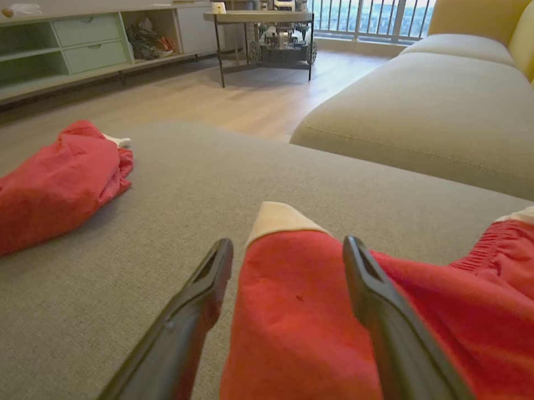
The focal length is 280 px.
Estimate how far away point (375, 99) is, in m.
0.650
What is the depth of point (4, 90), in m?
1.434
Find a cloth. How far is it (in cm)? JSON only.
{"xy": [34, 203], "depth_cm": 22.6}
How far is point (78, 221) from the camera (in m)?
0.246
